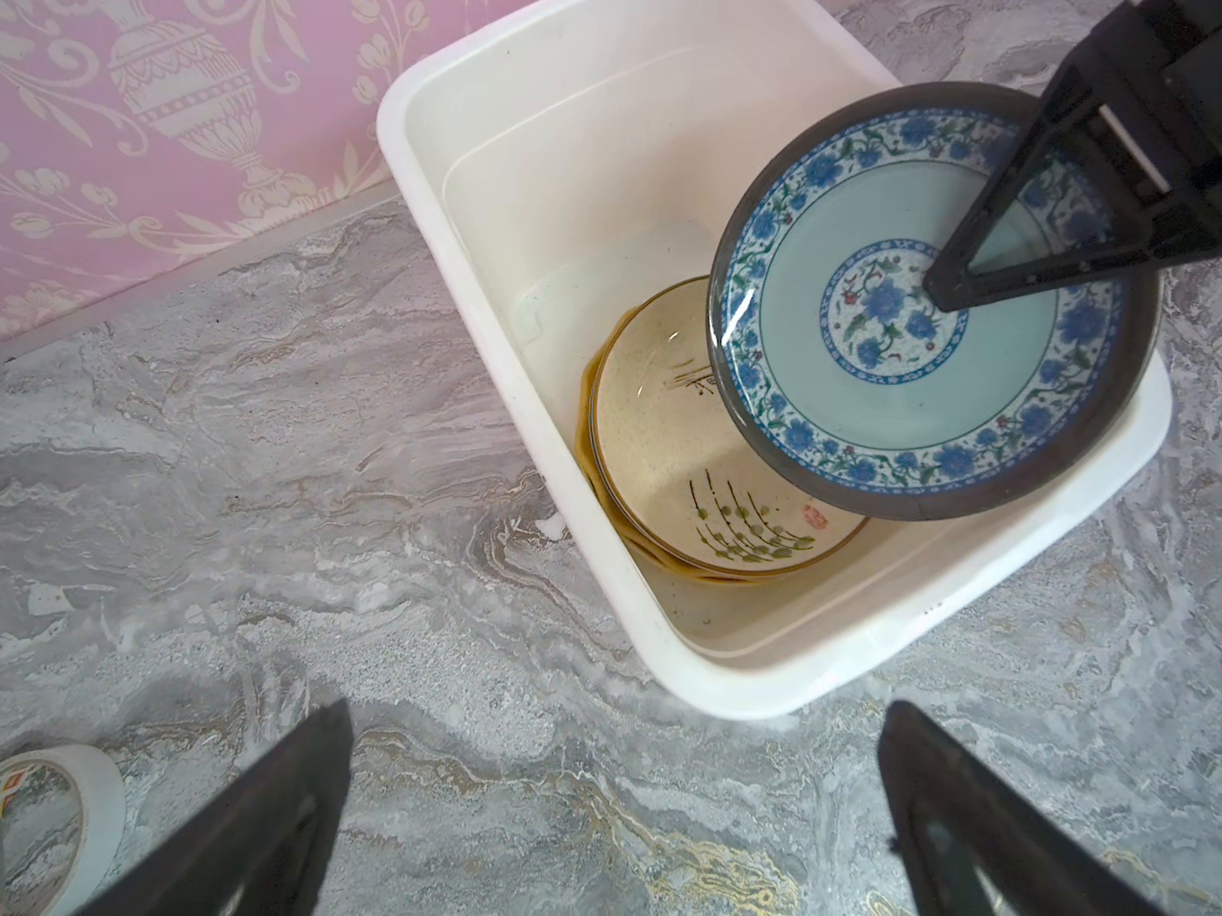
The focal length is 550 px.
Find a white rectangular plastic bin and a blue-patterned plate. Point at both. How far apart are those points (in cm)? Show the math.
White rectangular plastic bin: pixel (580, 138), depth: about 36.0 cm
Blue-patterned plate: pixel (909, 408), depth: about 22.1 cm
Offset across the image: about 22.1 cm
Depth offset = 36.0 - 22.1 = 13.9 cm
Straight-line distance = sqrt(offset across the image^2 + depth offset^2) = sqrt(22.1^2 + 13.9^2) = 26.1 cm
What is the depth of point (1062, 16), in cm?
51.8
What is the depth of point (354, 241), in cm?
47.3
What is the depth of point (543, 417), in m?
0.21
